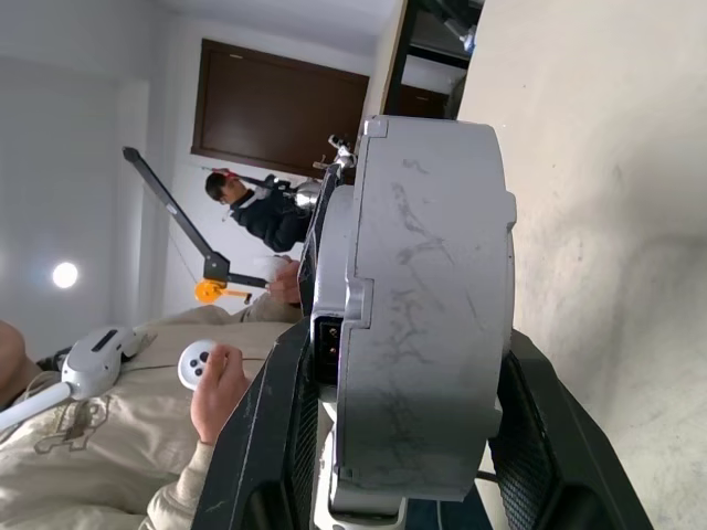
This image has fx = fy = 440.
Q: At what distance from the camera does the spot at pixel [639, 149] appear? Measure in centimeters.
A: Around 23 centimeters
Q: How far does the spot at pixel [408, 488] lie from the point of view of this shot? Measure in centimeters.
A: Around 8 centimeters
Q: What is the direct line distance between the spot at pixel [637, 212] and the spot at pixel [366, 444]? Measure in centimeters.
A: Around 22 centimeters
Q: Given the spot at pixel [157, 353] and the spot at pixel [366, 444], return the one closer to the camera.
A: The spot at pixel [366, 444]
Q: Estimate how far from the lens the spot at pixel [411, 308] is. Measure in centimeters.
A: Around 7 centimeters
Q: How far away does the spot at pixel [637, 212] sit from the point where this was shot? Measure in centimeters.
A: Around 22 centimeters
